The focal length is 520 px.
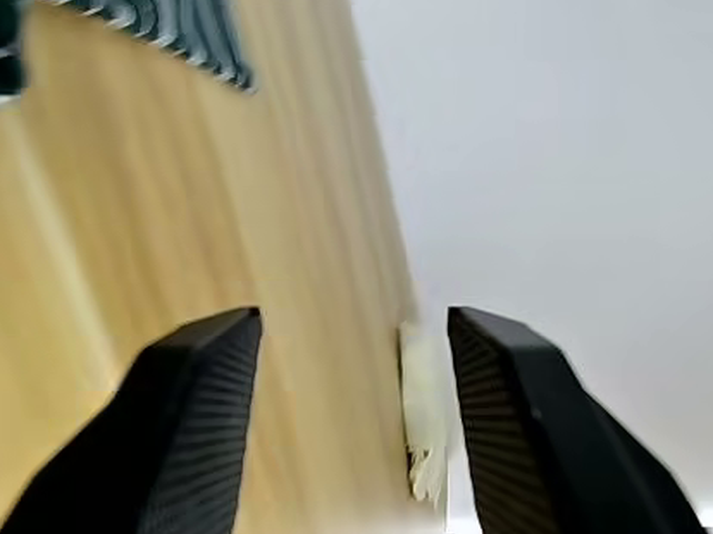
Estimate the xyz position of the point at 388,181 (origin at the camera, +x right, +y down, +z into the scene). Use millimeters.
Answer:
(43, -119, 743)

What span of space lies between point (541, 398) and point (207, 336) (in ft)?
0.155

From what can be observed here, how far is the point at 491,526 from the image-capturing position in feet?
0.251

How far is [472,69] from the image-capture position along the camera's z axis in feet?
2.224

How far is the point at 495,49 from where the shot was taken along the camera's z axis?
66.8 centimetres

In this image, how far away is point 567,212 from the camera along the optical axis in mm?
714

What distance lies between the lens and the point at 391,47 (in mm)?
680

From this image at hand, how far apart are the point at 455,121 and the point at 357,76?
0.464 ft

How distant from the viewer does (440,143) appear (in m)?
0.710

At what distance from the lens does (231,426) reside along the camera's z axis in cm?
7.9

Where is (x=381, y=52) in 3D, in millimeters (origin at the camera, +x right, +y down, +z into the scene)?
(30, -274, 684)

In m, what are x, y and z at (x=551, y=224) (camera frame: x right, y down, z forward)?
(0.254, -0.055, 0.721)

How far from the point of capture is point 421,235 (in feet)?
2.449

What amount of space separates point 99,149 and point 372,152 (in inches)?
20.41

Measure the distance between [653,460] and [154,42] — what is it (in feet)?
0.845

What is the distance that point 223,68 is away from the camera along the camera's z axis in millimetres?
308

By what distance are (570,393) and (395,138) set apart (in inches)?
26.48
